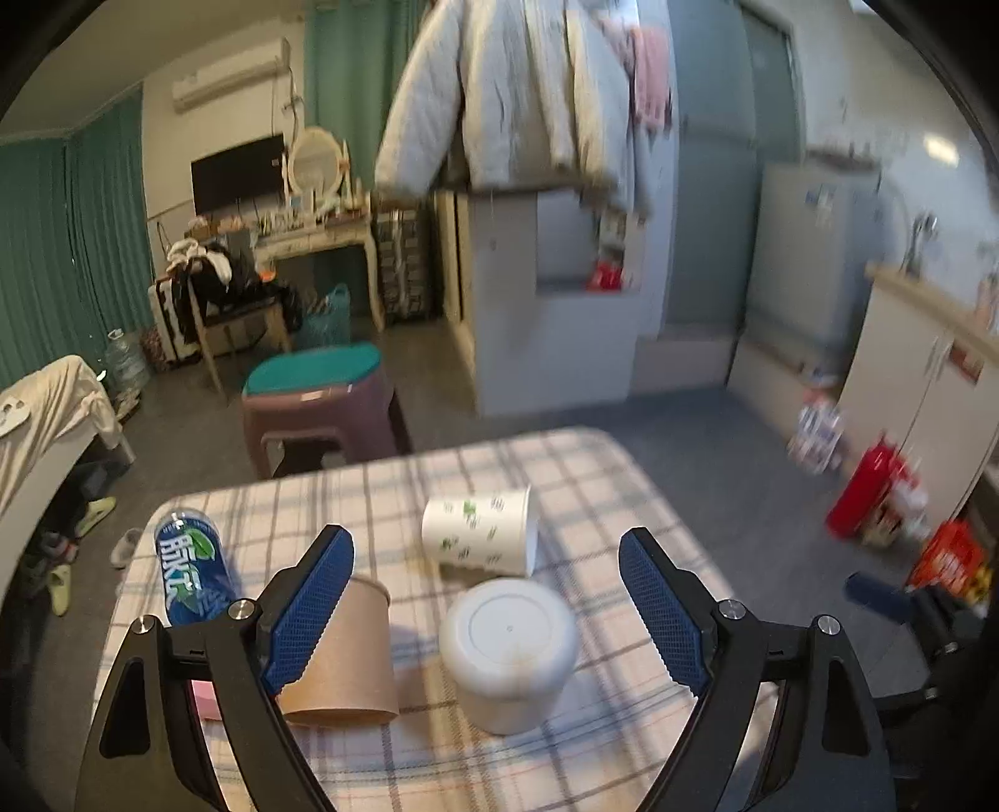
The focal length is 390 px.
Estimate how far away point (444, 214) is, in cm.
188.3
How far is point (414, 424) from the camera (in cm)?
142.0
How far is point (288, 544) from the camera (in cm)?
32.6
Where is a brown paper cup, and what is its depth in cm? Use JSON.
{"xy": [348, 683], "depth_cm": 16.5}
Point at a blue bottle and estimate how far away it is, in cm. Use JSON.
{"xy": [192, 568], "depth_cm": 22.1}
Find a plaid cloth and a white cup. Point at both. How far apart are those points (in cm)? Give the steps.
Plaid cloth: at (619, 717), depth ≈ 19.2 cm
White cup: at (487, 531), depth ≈ 27.1 cm
Gap across the image ≈ 14.8 cm
Depth gap = 27.1 − 19.2 = 7.9 cm
Total distance = √(gap across the image² + depth gap²) = √(14.8² + 7.9²) = 16.8 cm
